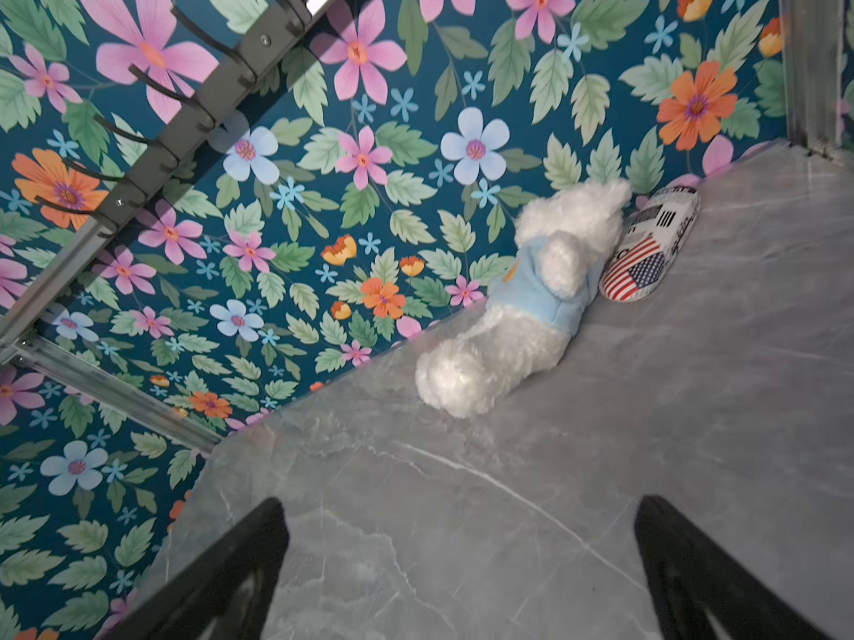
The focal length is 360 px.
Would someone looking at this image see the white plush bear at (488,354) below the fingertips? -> No.
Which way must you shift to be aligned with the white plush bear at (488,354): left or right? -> Confirmed: right.
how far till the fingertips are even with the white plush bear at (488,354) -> It's 8.0 inches.
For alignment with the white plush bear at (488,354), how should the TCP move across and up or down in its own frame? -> The gripper should go 1.2 inches to the right and 3.3 inches down.
